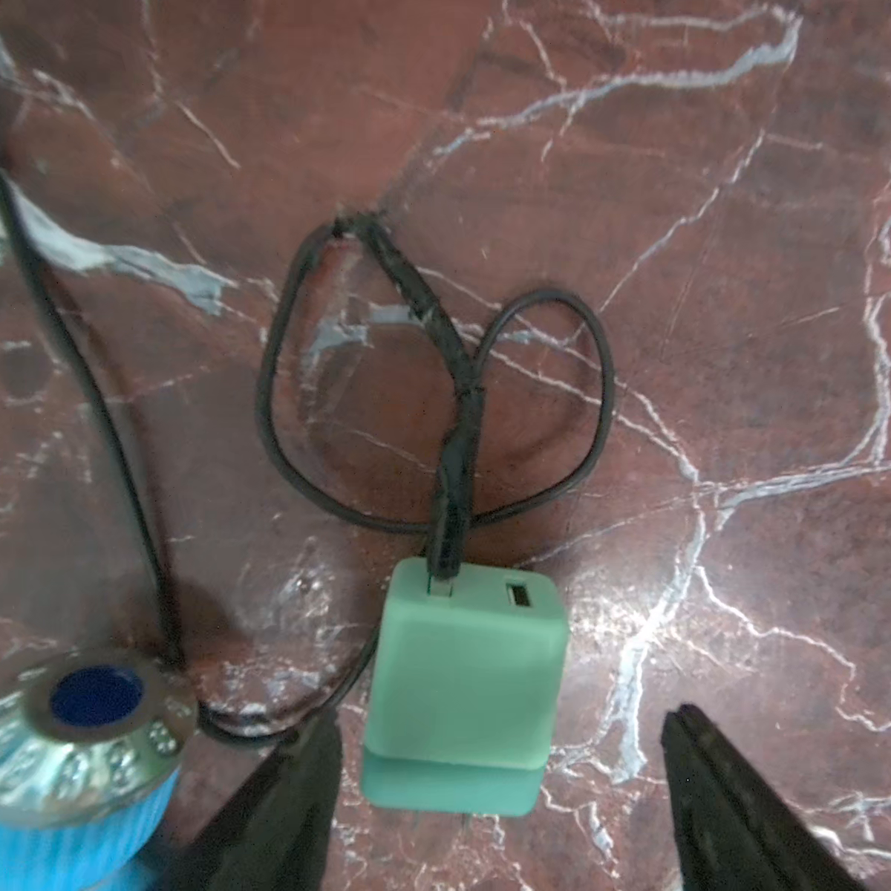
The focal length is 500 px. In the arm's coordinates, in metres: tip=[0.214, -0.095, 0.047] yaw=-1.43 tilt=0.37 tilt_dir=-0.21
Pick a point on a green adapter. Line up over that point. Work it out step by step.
Green adapter: pixel (459, 728)
Where the gripper would land: (494, 690)
Error right in the picture ≈ -0.008 m
Error up in the picture ≈ -0.008 m
Picture right, in the arm's axes = (cos(yaw), sin(yaw)) = (cos(-1.43), sin(-1.43)) = (0.140, -0.990)
Picture up, in the arm's axes = (-sin(yaw), cos(yaw)) = (0.990, 0.140)
Move = error right × picture right + error up × picture up = -0.008 × (0.140, -0.990) + (-0.008) × (0.990, 0.140) = (-0.009, 0.007) m
Target = tip + move = (0.214, -0.095) + (-0.009, 0.007) = (0.205, -0.088) m
Distance to move = √((-0.009)² + 0.007²) = 0.011 m
Lined up before the move (within 0.02 m)? 0.011 < 0.02, so yes
